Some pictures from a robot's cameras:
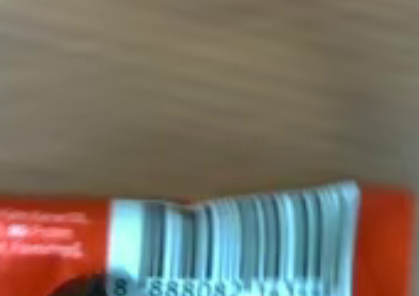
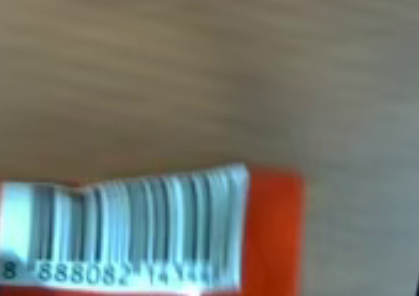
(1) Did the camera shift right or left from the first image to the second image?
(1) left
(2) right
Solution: 2
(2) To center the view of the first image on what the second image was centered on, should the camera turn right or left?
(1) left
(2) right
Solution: 2
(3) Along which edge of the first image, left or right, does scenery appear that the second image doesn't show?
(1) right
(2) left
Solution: 2
